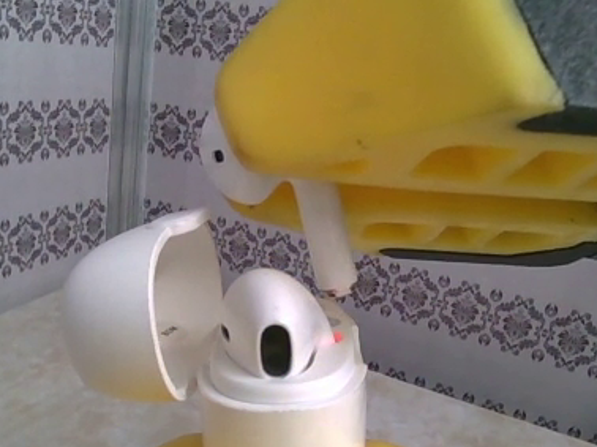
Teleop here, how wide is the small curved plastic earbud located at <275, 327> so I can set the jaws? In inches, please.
0.6 in

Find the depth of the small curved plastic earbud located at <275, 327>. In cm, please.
7.8 cm

